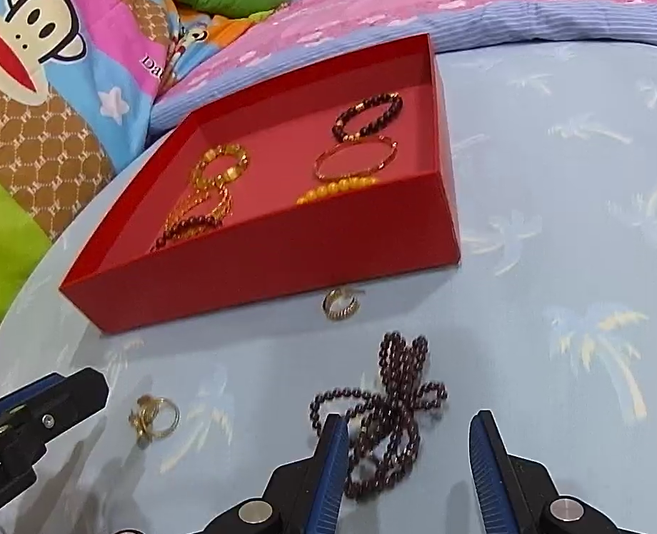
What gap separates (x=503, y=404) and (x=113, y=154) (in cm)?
58.3

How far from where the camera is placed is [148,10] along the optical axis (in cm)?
68.7

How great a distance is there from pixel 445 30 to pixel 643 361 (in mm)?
403

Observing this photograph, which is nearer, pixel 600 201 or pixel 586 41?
pixel 600 201

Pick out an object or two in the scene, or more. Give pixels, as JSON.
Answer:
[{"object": "dark bead necklace", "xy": [387, 414]}]

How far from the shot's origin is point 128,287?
236 mm

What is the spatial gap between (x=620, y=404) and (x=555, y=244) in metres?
0.085

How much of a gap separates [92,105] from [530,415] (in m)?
0.616

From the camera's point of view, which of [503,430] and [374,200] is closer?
[503,430]

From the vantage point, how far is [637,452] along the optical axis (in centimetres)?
10.6

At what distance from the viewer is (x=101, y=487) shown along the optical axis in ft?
0.611

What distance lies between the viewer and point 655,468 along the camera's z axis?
99 millimetres

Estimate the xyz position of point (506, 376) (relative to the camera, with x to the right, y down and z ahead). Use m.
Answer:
(0.064, 0.039, 0.147)

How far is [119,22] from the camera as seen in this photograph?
0.600 meters

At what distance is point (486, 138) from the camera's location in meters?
0.268

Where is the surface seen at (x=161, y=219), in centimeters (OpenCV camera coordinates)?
(-14.2, -4.2, 35.6)

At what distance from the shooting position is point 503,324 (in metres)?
0.164

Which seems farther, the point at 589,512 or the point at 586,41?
the point at 586,41
